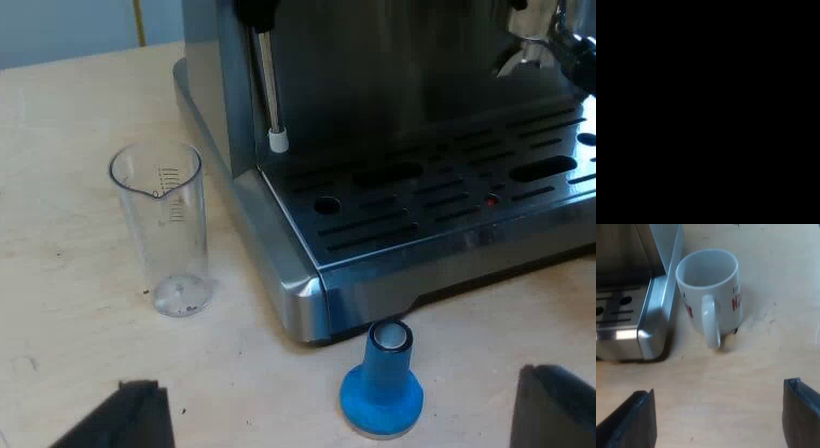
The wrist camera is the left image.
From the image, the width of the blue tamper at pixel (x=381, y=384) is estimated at 4.5 cm.
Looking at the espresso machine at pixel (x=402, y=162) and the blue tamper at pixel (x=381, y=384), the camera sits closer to the blue tamper.
